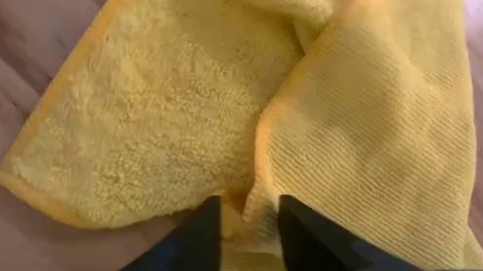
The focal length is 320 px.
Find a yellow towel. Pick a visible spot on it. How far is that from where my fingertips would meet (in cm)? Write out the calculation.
Where the fingertips would meet: at (250, 208), depth ≈ 10.9 cm
Yellow towel: at (252, 89), depth ≈ 13.5 cm
Forward = object depth - fingertip depth = 13.5 - 10.9 = 2.6 cm
Right of the fingertips ≈ 0.3 cm
Down from the fingertips ≈ -4.6 cm
Straight-line distance = sqrt(forward^2 + right^2 + down^2) = sqrt(2.6^2 + 0.3^2 + (-4.6)^2) = 5.3 cm
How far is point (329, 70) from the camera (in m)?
0.131
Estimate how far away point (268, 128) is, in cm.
12.8
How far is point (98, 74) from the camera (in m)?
0.124
